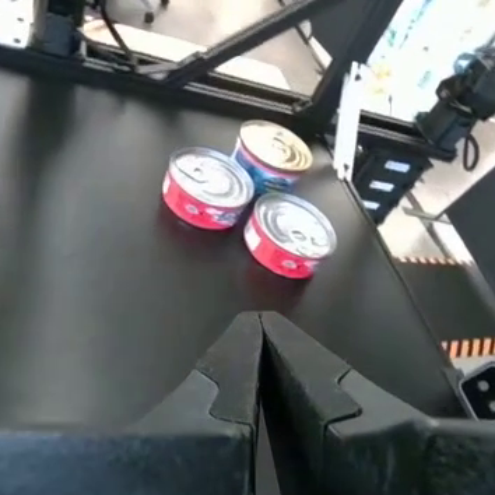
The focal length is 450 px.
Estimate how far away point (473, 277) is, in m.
2.00
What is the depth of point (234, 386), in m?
0.07
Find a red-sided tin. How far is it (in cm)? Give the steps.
Location: (288, 235)
Edge pixels: (253, 212), (321, 257)
Apparent size = sqrt((321 - 253)**2 + (257 - 212)**2) = 82 px
Physical size ~ 7.7 cm
Depth = focal length * physical size / apparent size = 450 * 7.7 / 82 = 42.3 cm
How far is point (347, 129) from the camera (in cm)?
59.4
